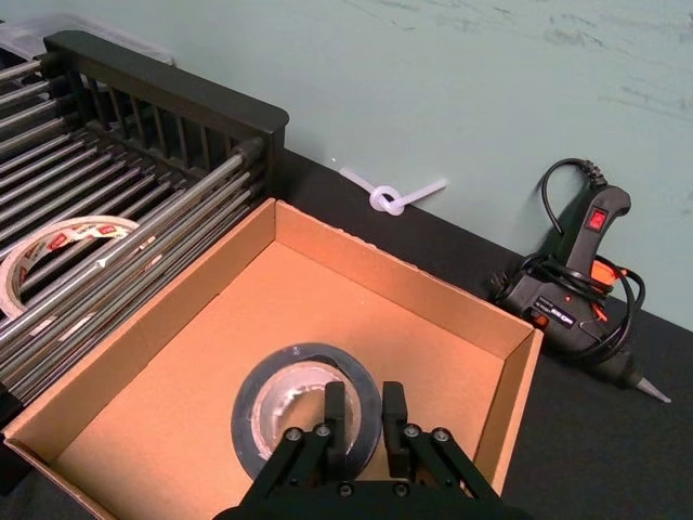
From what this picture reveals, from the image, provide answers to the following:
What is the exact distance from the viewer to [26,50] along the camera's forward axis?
0.401 meters

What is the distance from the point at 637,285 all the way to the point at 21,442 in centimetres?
37.1

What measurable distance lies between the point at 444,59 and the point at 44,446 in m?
0.323

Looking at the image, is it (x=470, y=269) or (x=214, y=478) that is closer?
(x=214, y=478)

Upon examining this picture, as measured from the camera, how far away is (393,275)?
0.952 feet

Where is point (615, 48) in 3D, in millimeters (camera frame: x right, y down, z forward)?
(150, -123, 238)

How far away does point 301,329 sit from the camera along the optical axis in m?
0.280

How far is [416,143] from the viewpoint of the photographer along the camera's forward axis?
34.2cm

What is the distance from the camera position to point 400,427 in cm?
16.0

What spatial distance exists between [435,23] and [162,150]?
0.230 metres

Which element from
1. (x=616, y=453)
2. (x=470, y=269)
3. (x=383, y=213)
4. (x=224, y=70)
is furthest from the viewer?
(x=224, y=70)

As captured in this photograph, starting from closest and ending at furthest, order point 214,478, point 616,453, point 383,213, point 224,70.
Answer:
point 214,478 → point 616,453 → point 383,213 → point 224,70

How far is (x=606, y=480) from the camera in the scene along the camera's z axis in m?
0.239

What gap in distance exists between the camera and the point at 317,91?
36.3 cm

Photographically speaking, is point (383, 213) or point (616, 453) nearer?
point (616, 453)

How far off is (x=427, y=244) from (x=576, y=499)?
199 mm

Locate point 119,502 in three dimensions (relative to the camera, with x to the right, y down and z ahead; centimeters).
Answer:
(-11.0, 11.3, 20.3)

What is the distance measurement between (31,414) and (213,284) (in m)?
0.118

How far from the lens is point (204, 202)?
25.7 cm

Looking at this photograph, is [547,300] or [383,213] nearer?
[547,300]

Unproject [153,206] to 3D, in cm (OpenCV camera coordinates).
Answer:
(-15.5, -4.7, 33.5)

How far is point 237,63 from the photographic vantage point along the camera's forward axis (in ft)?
1.290

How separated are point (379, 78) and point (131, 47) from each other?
27.5 cm
